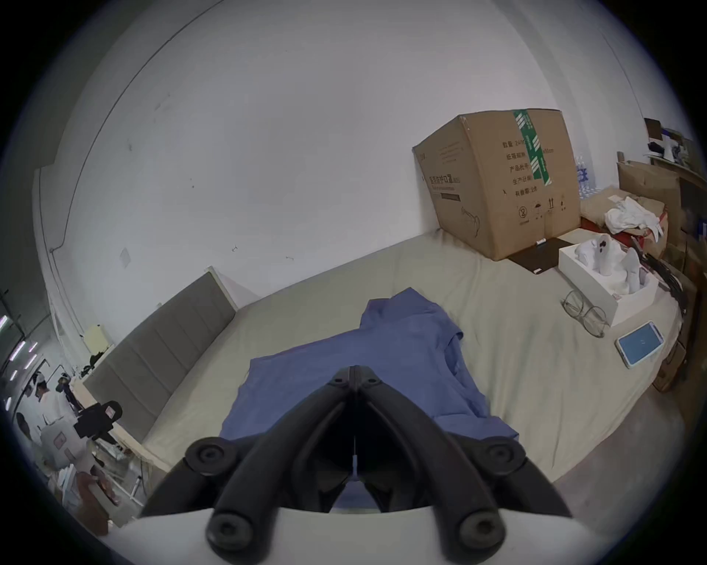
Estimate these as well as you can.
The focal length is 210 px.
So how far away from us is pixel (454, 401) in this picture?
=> ~27.8 centimeters.
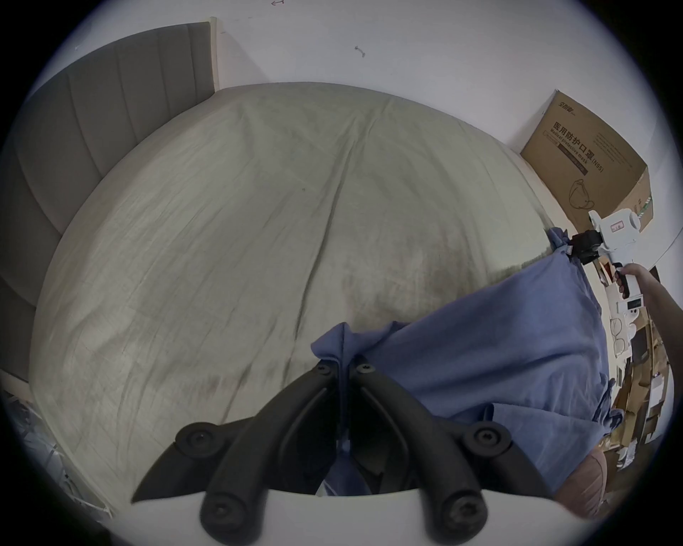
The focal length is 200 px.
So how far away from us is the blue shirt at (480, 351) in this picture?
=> ~13.7 centimeters.
